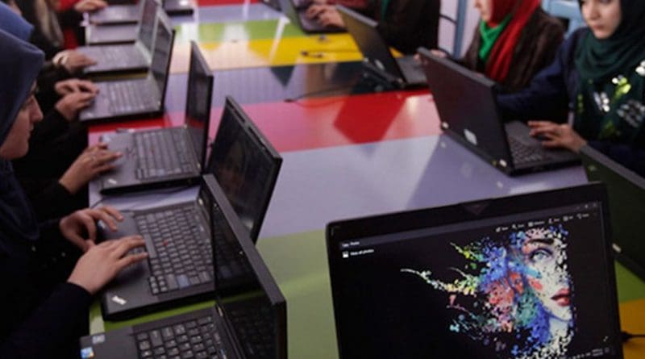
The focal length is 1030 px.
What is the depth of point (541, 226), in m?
1.44
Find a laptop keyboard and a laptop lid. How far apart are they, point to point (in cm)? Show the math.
Laptop keyboard: pixel (176, 249), depth ≈ 184.8 cm
Laptop lid: pixel (244, 166), depth ≈ 182.1 cm
Difference in the image plane ≈ 19.5 cm
Depth difference = 184.8 − 182.1 = 2.7 cm
Straight-line distance = √(difference in the image plane² + depth difference²) = √(19.5² + 2.7²) = 19.7 cm
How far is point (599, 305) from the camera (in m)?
1.47
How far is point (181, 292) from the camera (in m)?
1.74
